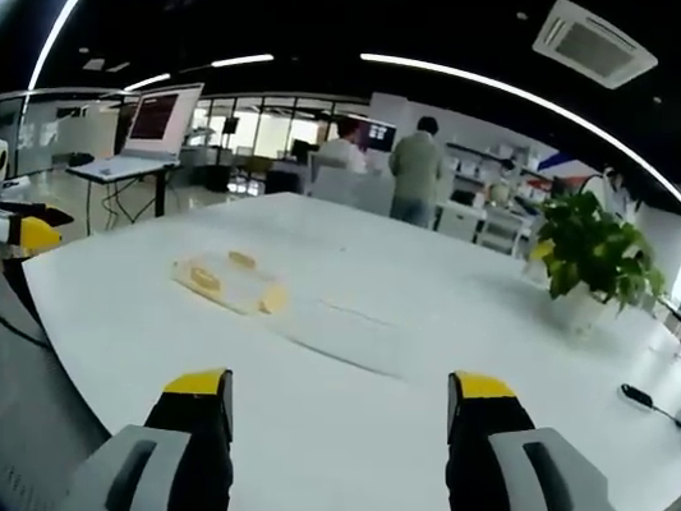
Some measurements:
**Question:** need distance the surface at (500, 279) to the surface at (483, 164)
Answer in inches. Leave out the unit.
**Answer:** 213.9

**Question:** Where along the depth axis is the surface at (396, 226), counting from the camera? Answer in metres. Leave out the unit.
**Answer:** 1.089

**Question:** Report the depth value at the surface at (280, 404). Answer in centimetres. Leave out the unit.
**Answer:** 22.5

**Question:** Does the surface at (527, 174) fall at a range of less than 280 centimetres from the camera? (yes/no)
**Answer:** No

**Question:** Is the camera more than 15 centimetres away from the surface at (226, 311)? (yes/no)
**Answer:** Yes

